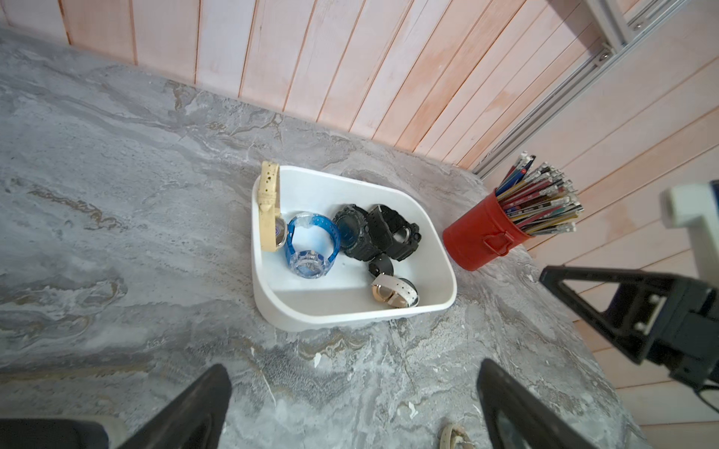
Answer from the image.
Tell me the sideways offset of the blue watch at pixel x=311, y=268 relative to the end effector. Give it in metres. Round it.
Just about 0.04 metres to the left.
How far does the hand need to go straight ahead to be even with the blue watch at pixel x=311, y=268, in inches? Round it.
I'd say 6 inches.
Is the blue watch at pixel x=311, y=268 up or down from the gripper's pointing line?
The gripper should go down.
